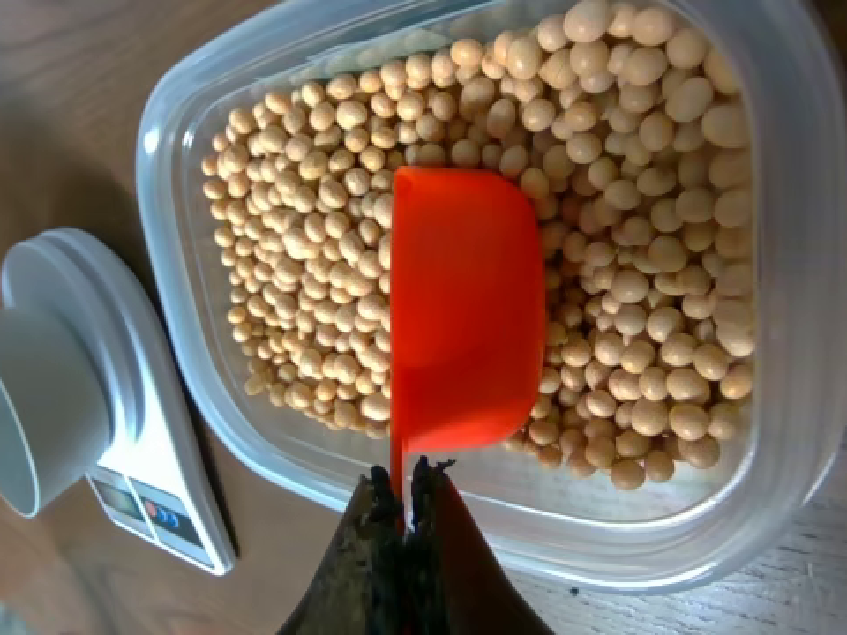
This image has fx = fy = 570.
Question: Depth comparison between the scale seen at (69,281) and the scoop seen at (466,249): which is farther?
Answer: The scale.

